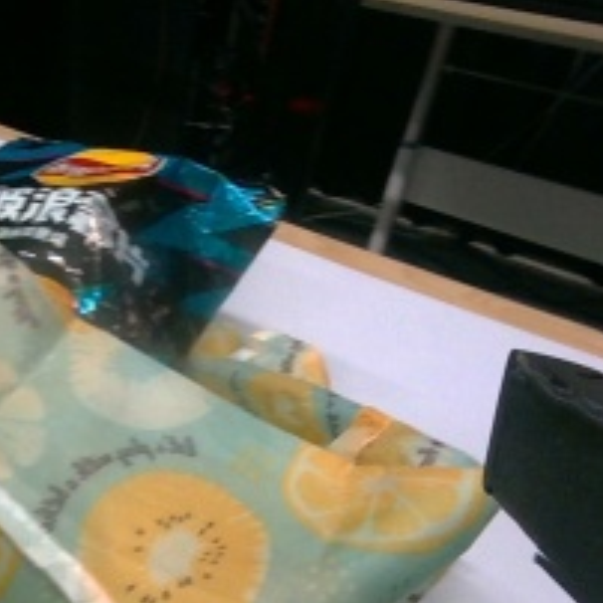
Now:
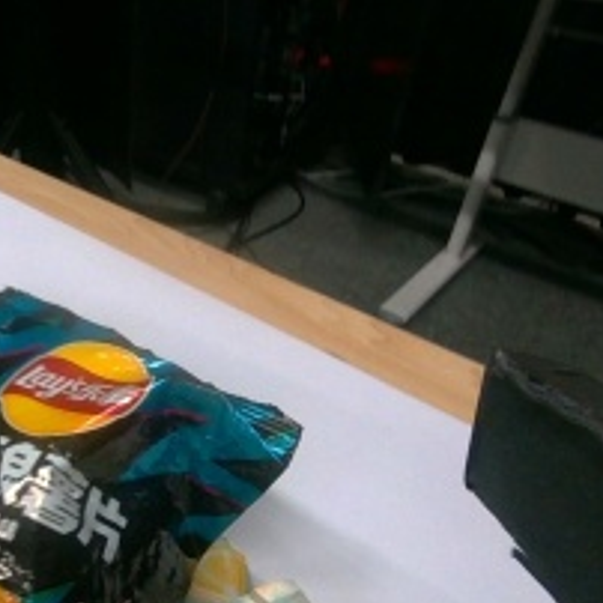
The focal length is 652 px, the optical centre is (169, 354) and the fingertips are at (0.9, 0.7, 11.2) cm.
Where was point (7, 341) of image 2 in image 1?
[26, 153]
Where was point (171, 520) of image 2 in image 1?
[176, 295]
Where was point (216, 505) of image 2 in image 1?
[213, 280]
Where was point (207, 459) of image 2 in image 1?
[207, 232]
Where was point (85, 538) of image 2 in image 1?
[120, 260]
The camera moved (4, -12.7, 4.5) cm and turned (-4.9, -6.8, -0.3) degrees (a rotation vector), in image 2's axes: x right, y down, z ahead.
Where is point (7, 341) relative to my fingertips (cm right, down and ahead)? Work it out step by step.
In image 1: (26, 153)
Lens distortion: small
With the camera's turn undone = (26, 153) rotated by (4.9, 6.8, 0.3) degrees = (104, 94)
Disparity in y = 94 - 341 = -247 px
Pixels from centre = 94 - 354 = -260 px
Depth = (focal length × move down - pixels from centre × move ahead) / disparity = (652 × (-12.7) - (-260) × 4.5) / (-247) = (-8280.4 - (-1170)) / (-247) = -7110.4 / (-247) = 28.8 cm
Right of the camera = (x - centre x) × depth / focal length = (7 - 169) × 28.8 / 652 = -7.2 cm
Down from the camera = (y - centre y) × depth / focal length = (341 - 354) × 28.8 / 652 = -0.6 cm
From the fingertips = (right, down, depth) - fingertips = (-7.2, -0.6, 28.8) - (0.9, 0.7, 11.2) = (-8.1, -1.3, 17.6) cm
Between the fingers? no
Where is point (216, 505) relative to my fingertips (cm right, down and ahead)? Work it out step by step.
In image 1: (213, 280)
Lens distortion: small
With the camera's turn undone = (213, 280) rotated by (4.9, 6.8, 0.3) degrees = (293, 222)
Disparity in y = 222 - 505 = -283 px
Pixels from centre = 222 - 354 = -132 px
Depth = (focal length × move down - pixels from centre × move ahead) / disparity = (652 × (-12.7) - (-132) × 4.5) / (-283) = (-8280.4 - (-594)) / (-283) = -7686.4 / (-283) = 27.2 cm
Right of the camera = (x - centre x) × depth / focal length = (216 - 169) × 27.2 / 652 = 2.0 cm
Down from the camera = (y - centre y) × depth / focal length = (505 - 354) × 27.2 / 652 = 6.3 cm
From the fingertips = (right, down, depth) - fingertips = (2.0, 6.3, 27.2) - (0.9, 0.7, 11.2) = (1.1, 5.6, 16.0) cm
Between the fingers? no
